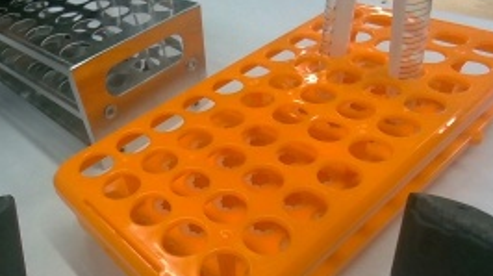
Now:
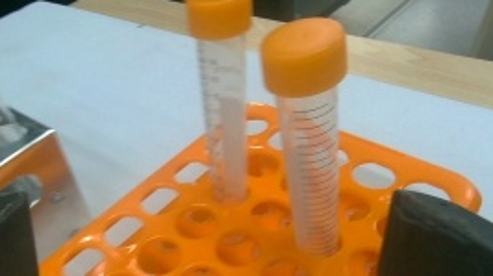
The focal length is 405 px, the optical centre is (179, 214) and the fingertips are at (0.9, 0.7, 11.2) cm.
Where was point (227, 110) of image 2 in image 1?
out of view
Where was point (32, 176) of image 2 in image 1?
[179, 38]
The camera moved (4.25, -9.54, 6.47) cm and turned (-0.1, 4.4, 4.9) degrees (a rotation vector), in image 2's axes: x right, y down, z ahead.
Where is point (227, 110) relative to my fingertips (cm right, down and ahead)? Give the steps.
Same point in image 1: out of view, so can't triangulate
Depth ≈ 14.8 cm
Right of the camera = (x − centre x) × depth / focal length = (227 − 179) × 14.8 / 405 = 1.8 cm
Down from the camera = (y − centre y) × depth / focal length = (110 − 214) × 14.8 / 405 = -3.8 cm
From the fingertips = (right, down, depth) − fingertips = (1.8, -3.8, 14.8) − (0.9, 0.7, 11.2) = (0.9, -4.5, 3.6) cm
Is that point where the fingertips would close? no
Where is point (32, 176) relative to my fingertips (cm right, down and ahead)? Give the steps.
Same point in image 1: (179, 38)
Lens distortion: small
With the camera's turn undone = (179, 38) rotated by (0.1, -4.4, -4.9) degrees = (133, 38)
Parallax in y = 38 − 176 = -138 px
Pixels from centre = 38 − 214 = -176 px
Depth = (focal length × move down − pixels from centre × move ahead) / parallax = (405 × (-9.54) − (-176) × 6.47) / (-138) = (-3863.7 − (-1138.72)) / (-138) = -2724.98 / (-138) = 19.7 cm
Right of the camera = (x − centre x) × depth / focal length = (32 − 179) × 19.7 / 405 = -7.2 cm
Down from the camera = (y − centre y) × depth / focal length = (176 − 214) × 19.7 / 405 = -1.8 cm
From the fingertips = (right, down, depth) − fingertips = (-7.2, -1.8, 19.7) − (0.9, 0.7, 11.2) = (-8.1, -2.5, 8.5) cm
Is that point where the fingertips would close? no
